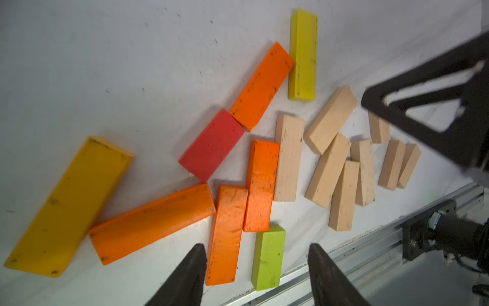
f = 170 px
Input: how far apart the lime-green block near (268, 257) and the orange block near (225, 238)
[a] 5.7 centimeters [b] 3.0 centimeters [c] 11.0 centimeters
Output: a
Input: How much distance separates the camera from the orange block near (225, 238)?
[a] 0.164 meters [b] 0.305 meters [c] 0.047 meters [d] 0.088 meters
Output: a
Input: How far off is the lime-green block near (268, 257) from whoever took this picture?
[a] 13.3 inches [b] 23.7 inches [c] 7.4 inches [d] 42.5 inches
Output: c
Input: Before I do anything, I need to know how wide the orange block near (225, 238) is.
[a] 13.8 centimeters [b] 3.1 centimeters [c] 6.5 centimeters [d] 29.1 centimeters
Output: b
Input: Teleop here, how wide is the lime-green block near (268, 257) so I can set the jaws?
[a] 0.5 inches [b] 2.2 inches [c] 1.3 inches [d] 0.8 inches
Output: c
